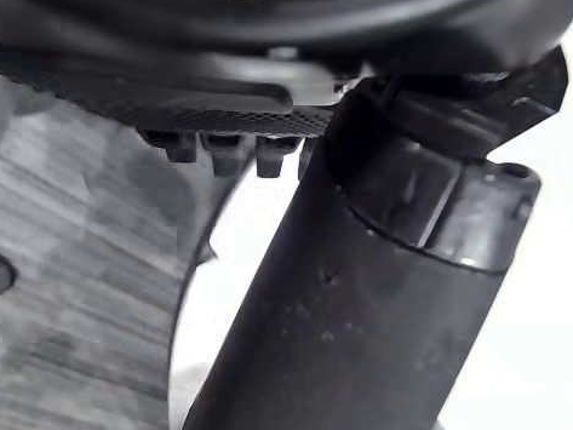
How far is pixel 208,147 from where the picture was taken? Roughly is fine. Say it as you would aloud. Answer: Thirteen centimetres.
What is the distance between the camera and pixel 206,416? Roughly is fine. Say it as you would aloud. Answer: Seven centimetres.
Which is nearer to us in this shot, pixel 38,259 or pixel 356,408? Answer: Pixel 356,408.
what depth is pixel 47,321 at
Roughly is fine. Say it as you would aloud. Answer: Fifty-eight centimetres.
